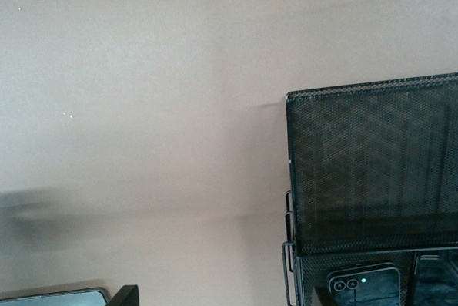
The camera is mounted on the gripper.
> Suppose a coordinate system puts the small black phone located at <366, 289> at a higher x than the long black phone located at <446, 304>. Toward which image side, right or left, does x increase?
left
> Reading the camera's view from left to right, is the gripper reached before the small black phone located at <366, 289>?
yes
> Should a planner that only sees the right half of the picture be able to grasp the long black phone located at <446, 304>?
yes
